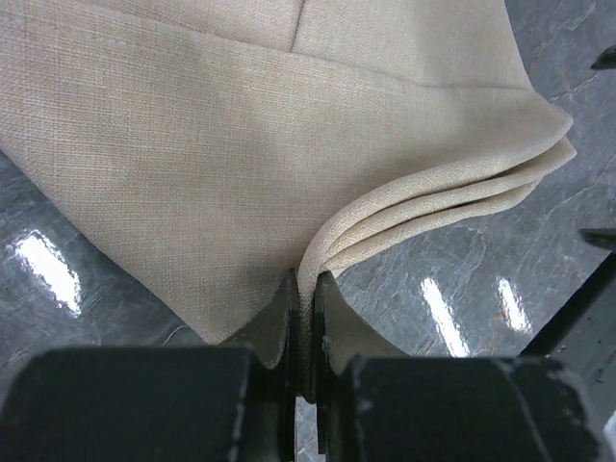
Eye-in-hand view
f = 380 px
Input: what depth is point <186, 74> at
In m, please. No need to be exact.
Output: 0.14 meters
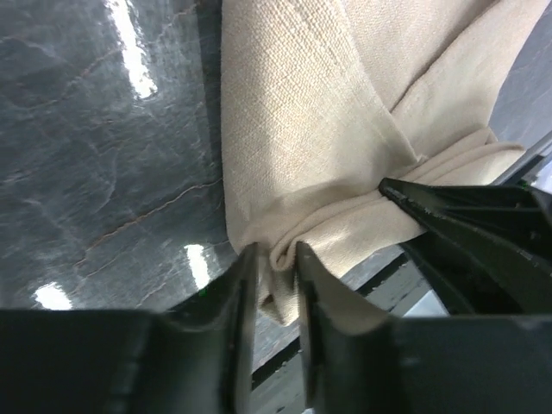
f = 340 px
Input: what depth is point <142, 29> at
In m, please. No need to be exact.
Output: 0.09 meters
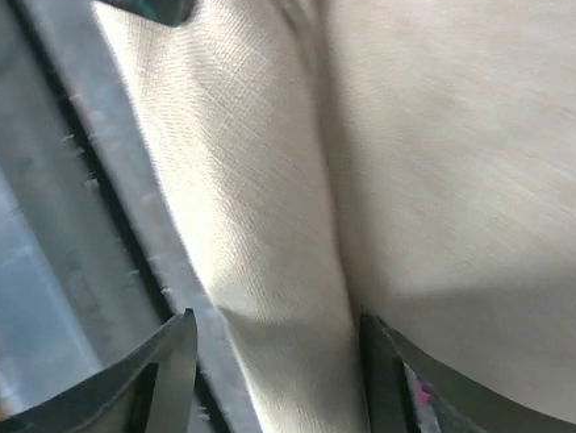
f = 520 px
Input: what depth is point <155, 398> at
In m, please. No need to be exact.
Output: 0.10 meters
